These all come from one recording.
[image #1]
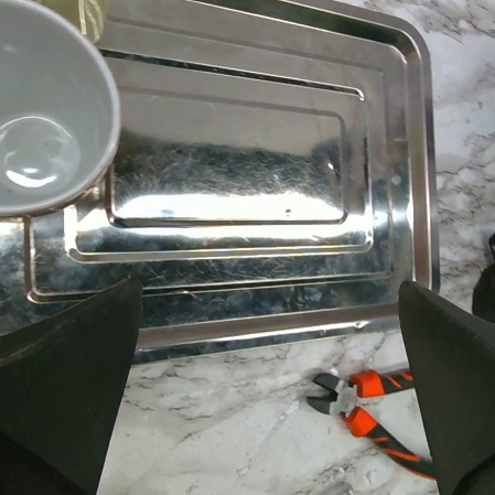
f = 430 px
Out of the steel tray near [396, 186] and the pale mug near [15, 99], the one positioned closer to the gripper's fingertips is the pale mug.
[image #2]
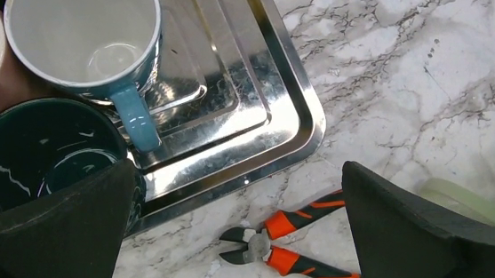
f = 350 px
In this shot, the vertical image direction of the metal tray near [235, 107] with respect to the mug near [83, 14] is down.
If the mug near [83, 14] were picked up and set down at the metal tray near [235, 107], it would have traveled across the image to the right.
